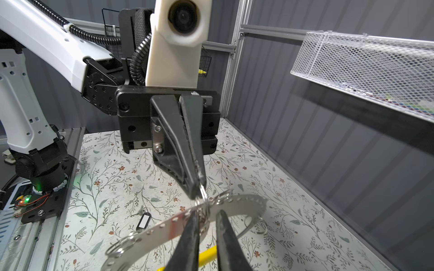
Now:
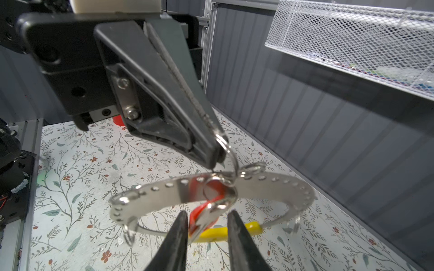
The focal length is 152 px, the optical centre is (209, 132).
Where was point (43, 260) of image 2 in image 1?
[69, 258]
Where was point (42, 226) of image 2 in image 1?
[72, 225]
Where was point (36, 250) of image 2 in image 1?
[65, 248]
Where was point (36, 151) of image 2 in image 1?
[76, 155]
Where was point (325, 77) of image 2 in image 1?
[357, 107]
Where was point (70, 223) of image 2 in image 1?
[95, 226]
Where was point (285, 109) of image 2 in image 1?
[310, 136]
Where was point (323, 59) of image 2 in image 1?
[354, 89]
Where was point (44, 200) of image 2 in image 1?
[77, 201]
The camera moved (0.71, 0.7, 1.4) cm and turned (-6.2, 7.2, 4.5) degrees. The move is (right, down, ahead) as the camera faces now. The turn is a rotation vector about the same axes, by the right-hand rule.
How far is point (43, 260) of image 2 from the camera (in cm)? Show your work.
Same point in image 1: (69, 258)
Lens distortion: small, but non-square pixels can throw off triangulation
Depth ≈ 28.8 cm
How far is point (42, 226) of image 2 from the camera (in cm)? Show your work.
Same point in image 1: (72, 225)
Lens distortion: small, but non-square pixels can throw off triangulation
Depth ≈ 32.9 cm
